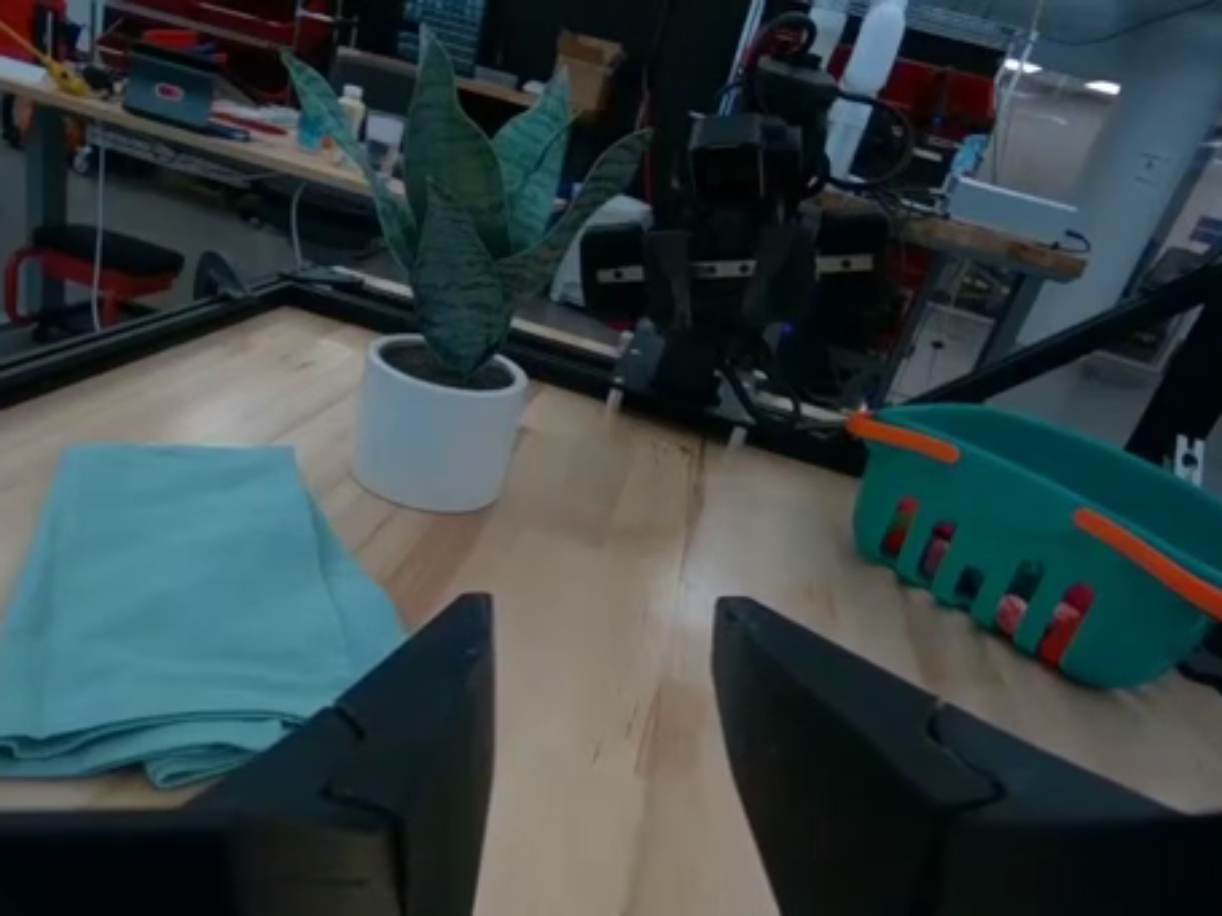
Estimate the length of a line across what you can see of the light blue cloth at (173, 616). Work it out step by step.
Real size: about 14.9 cm
Edges: (8, 611), (397, 623)
Size in the image = sqrt((397 - 8)^2 + (623 - 611)^2) = 389 px
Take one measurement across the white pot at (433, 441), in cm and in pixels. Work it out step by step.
Real size: about 8.8 cm
Edges: (360, 409), (512, 444)
Size in the image = sqrt((512 - 360)^2 + (444 - 409)^2) = 156 px
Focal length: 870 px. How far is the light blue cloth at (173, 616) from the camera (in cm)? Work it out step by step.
Distance = focal length * real size / size in the image = 870 * 14.9 / 389 = 33.3 cm
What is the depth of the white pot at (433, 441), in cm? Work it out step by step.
Distance = focal length * real size / size in the image = 870 * 8.8 / 156 = 49.1 cm
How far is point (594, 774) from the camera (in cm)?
33.5
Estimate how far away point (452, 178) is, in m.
0.41
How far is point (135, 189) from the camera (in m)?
4.18
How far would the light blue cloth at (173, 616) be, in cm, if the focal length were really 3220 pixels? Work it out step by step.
Distance = focal length * real size / size in the image = 3220 * 14.9 / 389 = 123.3 cm
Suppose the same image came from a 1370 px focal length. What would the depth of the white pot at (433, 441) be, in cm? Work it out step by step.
Distance = focal length * real size / size in the image = 1370 * 8.8 / 156 = 77.3 cm
